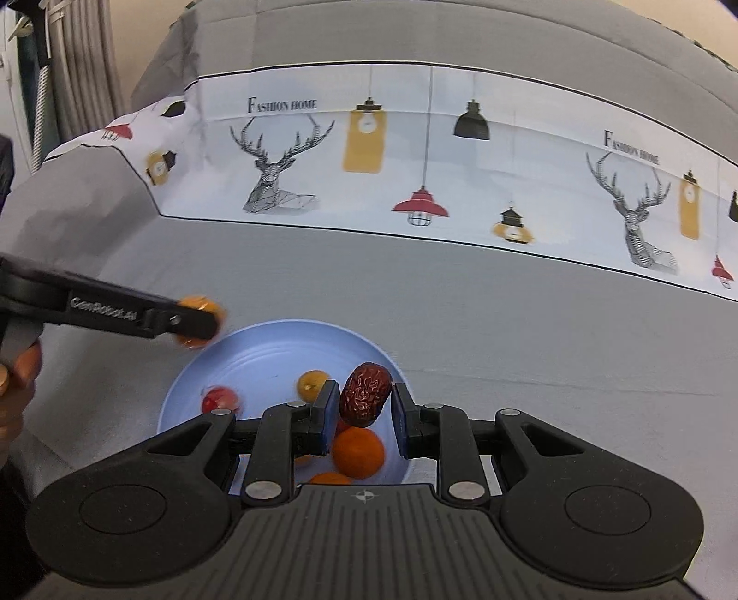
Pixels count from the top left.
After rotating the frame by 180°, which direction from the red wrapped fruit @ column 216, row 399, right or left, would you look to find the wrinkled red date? Left
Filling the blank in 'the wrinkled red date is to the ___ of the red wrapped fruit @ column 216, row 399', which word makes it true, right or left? Right
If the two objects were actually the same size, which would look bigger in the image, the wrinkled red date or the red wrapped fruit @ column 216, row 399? The wrinkled red date
